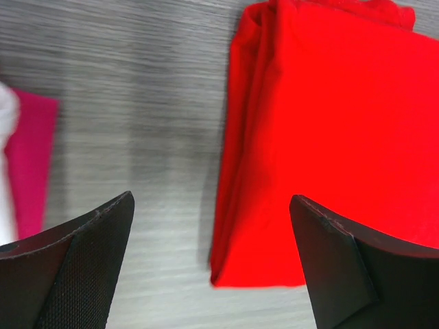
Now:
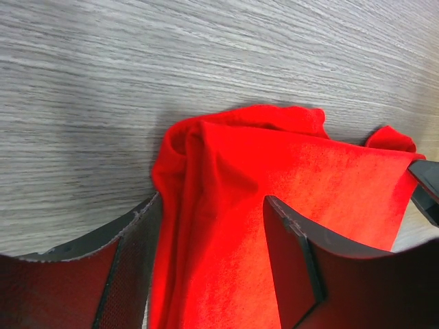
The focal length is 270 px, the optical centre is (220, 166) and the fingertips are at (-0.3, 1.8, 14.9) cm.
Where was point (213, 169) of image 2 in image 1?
[283, 37]
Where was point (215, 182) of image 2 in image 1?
[284, 48]
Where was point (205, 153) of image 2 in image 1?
[277, 22]
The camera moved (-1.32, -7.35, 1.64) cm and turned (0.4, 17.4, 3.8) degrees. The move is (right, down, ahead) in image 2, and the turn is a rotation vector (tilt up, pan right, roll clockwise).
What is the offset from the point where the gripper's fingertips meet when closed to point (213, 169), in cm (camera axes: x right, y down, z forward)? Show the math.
Match in image 1: (283, 37)
Lens distortion: small
Corrected for the turn = (283, 37) rotated by (-0.4, -17.4, -3.8) degrees = (191, 41)
Parallax in y = 41 − 169 = -128 px
Pixels from centre = 41 − 166 = -125 px
Depth = (focal length × move down − pixels from centre × move ahead) / parallax = (270 × (-7.35) − (-125) × 1.64) / (-128) = (-1984.5 − (-205)) / (-128) = -1779.5 / (-128) = 13.9 cm
Right of the camera = (x − centre x) × depth / focal length = (213 − 220) × 13.9 / 270 = -0.4 cm
Down from the camera = (y − centre y) × depth / focal length = (169 − 166) × 13.9 / 270 = 0.2 cm
From the fingertips = (right, down, depth) − fingertips = (-0.4, 0.2, 13.9) − (-0.3, 1.8, 14.9) = (-0.1, -1.6, -1.0) cm
Between the fingers? no
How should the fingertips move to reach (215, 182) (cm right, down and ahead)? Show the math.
Match in image 1: (284, 48)
Lens distortion: small
Corrected for the turn = (284, 48) rotated by (-0.4, -17.4, -3.8) degrees = (193, 51)
Parallax in y = 51 − 182 = -131 px
Pixels from centre = 51 − 166 = -115 px
Depth = (focal length × move down − pixels from centre × move ahead) / parallax = (270 × (-7.35) − (-115) × 1.64) / (-131) = (-1984.5 − (-188.6)) / (-131) = -1795.9 / (-131) = 13.7 cm
Right of the camera = (x − centre x) × depth / focal length = (215 − 220) × 13.7 / 270 = -0.3 cm
Down from the camera = (y − centre y) × depth / focal length = (182 − 166) × 13.7 / 270 = 0.8 cm
From the fingertips = (right, down, depth) − fingertips = (-0.3, 0.8, 13.7) − (-0.3, 1.8, 14.9) = (0.0, -1.0, -1.2) cm
Between the fingers? maybe
